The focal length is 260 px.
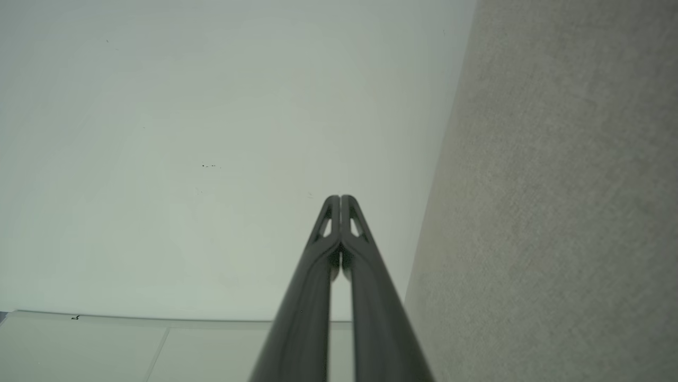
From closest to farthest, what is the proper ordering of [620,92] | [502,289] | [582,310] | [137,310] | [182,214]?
[620,92]
[582,310]
[502,289]
[182,214]
[137,310]

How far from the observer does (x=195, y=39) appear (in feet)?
1.591

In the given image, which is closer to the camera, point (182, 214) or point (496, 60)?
point (496, 60)

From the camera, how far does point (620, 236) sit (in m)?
0.123

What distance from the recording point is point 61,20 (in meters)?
0.443

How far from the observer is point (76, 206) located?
0.658 meters

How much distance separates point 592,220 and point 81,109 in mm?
823

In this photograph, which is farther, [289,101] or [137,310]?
[137,310]

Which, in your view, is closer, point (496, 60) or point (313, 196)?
point (496, 60)

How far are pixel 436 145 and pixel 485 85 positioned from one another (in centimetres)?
34.9

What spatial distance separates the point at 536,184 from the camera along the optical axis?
179 mm

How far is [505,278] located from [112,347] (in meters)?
1.097

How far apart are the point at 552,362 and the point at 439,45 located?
1.640 feet

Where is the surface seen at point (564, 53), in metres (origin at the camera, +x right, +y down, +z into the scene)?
(0.142, -0.084, 0.155)

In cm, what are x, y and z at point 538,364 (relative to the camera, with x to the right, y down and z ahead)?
(14.2, 12.5, 17.5)

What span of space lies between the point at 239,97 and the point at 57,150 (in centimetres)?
46.4

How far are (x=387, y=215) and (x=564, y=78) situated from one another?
0.569 meters

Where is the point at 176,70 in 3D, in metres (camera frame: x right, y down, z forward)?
(-0.321, -0.233, 0.504)

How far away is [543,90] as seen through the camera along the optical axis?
0.566ft

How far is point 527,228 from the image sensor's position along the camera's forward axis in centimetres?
18.8

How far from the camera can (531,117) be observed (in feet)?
0.606

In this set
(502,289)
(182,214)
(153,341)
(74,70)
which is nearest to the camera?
(502,289)

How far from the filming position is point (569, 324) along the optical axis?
15.1 cm
